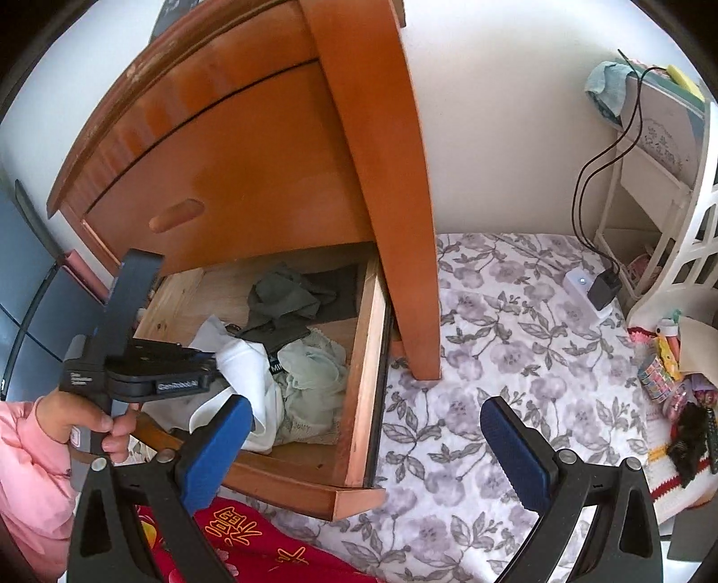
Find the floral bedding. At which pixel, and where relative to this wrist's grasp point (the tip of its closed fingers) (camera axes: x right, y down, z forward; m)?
(516,359), offset (0.238, 0.032, 0.254)

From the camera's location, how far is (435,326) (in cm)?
28.9

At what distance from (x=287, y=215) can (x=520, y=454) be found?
0.702ft

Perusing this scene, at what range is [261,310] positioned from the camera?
0.31m

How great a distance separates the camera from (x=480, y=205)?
0.52 m

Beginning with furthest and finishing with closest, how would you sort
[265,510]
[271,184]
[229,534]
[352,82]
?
[265,510]
[229,534]
[271,184]
[352,82]

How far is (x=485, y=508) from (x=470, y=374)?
8.05 inches

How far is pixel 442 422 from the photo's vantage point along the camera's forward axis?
36.4 cm

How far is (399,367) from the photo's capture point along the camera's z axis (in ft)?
1.42

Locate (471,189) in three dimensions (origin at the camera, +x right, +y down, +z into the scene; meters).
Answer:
(0.223, -0.261, 0.499)

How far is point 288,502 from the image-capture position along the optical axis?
0.397ft

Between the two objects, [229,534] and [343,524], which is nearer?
[229,534]

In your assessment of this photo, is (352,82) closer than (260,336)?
Yes

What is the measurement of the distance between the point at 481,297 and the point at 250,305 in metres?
0.38

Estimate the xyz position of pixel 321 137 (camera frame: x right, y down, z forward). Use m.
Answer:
(-0.027, -0.112, 0.145)

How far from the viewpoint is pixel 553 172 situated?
1.346 ft

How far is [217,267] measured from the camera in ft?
1.41

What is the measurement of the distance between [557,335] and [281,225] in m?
0.44
